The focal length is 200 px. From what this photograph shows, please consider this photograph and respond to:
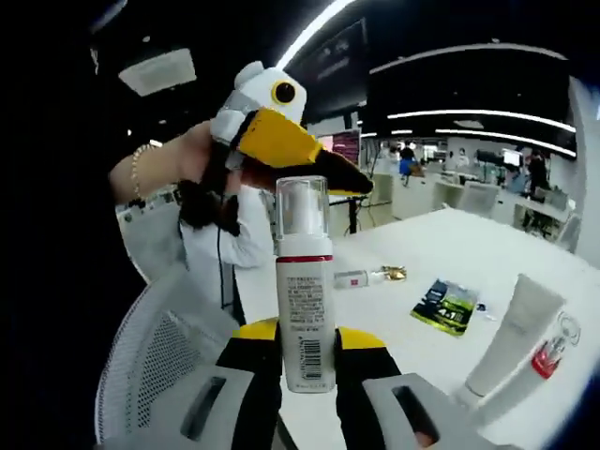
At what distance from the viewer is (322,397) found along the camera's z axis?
191 mm

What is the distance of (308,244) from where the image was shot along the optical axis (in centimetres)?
8.9

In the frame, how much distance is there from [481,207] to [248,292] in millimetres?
1998

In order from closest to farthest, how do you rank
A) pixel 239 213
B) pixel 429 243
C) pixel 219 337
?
pixel 219 337
pixel 239 213
pixel 429 243

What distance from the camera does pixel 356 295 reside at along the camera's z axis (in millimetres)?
393

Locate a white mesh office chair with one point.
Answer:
(159, 352)

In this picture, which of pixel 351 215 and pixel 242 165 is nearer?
pixel 242 165

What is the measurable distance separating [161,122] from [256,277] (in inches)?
196.44

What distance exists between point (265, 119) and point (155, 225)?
0.787 meters

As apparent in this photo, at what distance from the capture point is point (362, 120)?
5009mm

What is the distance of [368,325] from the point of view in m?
0.309

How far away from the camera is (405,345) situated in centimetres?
25.2

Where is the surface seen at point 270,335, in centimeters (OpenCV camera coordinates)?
(-2.0, 5.0, 8.7)

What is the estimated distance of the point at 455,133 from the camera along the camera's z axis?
4071 mm

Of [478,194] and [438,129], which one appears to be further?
[438,129]

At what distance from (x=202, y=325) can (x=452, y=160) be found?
6.290 meters

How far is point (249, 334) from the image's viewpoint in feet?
0.284

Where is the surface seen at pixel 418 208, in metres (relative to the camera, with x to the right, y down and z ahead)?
(1.576, -0.371, 2.613)
